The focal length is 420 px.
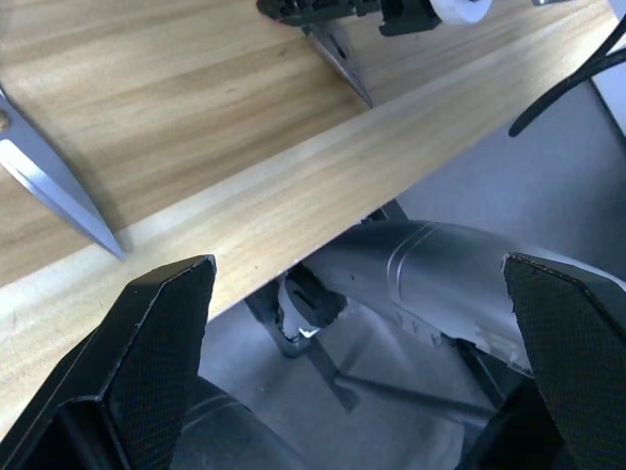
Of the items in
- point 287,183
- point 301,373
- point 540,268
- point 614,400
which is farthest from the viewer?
point 301,373

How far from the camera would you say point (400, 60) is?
0.952 ft

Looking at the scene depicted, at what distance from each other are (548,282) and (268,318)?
0.750 metres

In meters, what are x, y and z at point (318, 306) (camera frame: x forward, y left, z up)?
(0.526, -0.006, -0.088)

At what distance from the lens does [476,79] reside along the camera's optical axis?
325 millimetres

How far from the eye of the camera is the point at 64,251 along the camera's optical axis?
7.07 inches

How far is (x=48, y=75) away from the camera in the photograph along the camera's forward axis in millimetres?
188

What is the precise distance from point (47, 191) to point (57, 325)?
2.17 inches

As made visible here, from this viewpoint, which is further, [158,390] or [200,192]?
[200,192]

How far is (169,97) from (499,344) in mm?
258

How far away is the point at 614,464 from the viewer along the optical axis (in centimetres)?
6.5

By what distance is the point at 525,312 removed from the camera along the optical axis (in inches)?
3.73

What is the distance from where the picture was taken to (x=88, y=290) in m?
0.181

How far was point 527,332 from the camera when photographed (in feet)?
0.308

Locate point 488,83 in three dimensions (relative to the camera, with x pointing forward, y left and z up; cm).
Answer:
(33.0, -13.9, 12.1)

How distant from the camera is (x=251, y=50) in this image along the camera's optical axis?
23.8cm

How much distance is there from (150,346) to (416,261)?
303mm

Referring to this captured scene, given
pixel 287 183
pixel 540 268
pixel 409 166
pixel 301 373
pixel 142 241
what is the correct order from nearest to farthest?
pixel 540 268, pixel 142 241, pixel 287 183, pixel 409 166, pixel 301 373

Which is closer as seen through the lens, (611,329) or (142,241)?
(611,329)

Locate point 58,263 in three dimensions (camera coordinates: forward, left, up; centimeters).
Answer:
(17.8, 10.8, -1.2)

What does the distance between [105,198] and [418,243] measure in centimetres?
25.5
